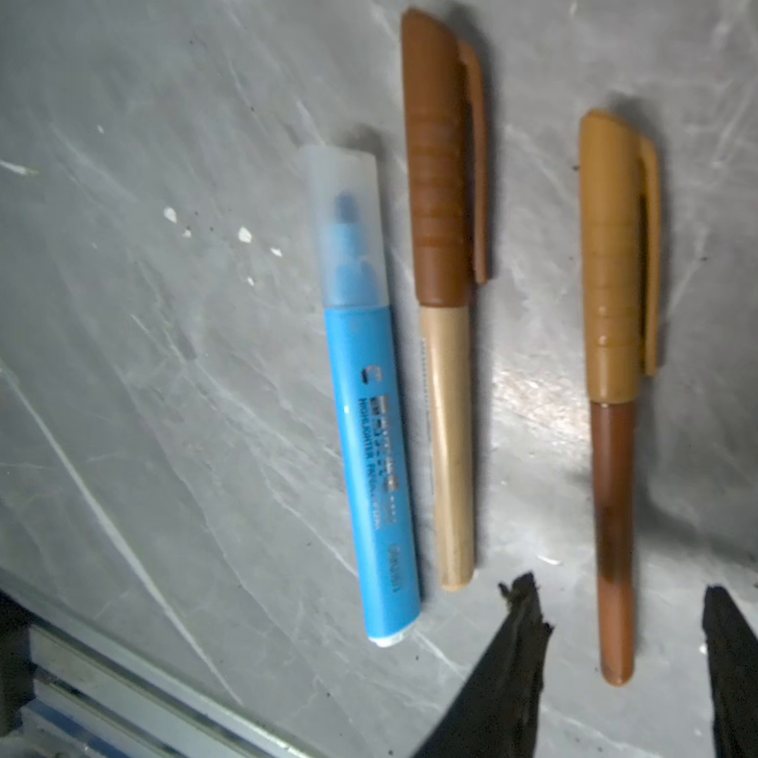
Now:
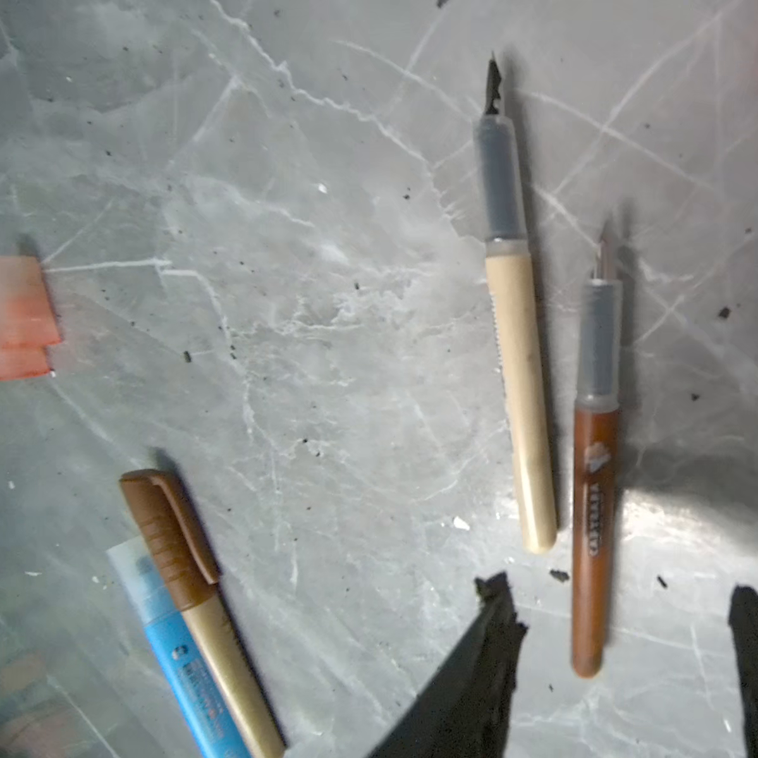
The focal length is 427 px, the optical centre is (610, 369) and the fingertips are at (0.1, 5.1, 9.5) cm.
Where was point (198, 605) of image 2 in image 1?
[449, 309]
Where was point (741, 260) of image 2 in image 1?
out of view
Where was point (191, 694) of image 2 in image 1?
[367, 447]
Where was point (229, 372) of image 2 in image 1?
out of view
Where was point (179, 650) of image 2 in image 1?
[367, 373]
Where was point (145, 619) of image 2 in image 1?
[332, 300]
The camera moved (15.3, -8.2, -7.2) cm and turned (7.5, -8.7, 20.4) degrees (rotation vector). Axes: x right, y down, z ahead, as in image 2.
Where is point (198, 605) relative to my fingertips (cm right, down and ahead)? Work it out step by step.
In image 1: (449, 309)
Lens distortion: small
Corrected for the turn = (449, 309) rotated by (-7.5, 8.7, -20.4) degrees = (518, 411)
Parallax in x = 518 - 198 = 320 px
Pixels from centre = 518 - 610 = -92 px
Depth = (focal length * move right - pixels from centre * move ahead) / parallax = (427 * 15.3 - (-92) * (-7.2)) / 320 = (6533.1 - 662.4) / 320 = 5870.7 / 320 = 18.3 cm
Right of the camera ≈ -17.8 cm
Down from the camera ≈ 9.5 cm
From the fingertips = (right, down, depth) - fingertips = (-17.8, 9.5, 18.3) - (0.1, 5.1, 9.5) = (-17.9, 4.4, 8.8) cm
Is that point where the fingertips would close? no
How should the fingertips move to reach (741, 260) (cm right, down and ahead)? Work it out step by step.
In image 1: out of view, so can't triangulate
Depth by eye ≈ 10.2 cm
Right of the camera ≈ 3.1 cm
Down from the camera ≈ -2.4 cm
From the fingertips = (right, down, depth) - fingertips = (3.1, -2.4, 10.2) - (0.1, 5.1, 9.5) = (3.0, -7.5, 0.7) cm
Is that point where the fingertips would close? no
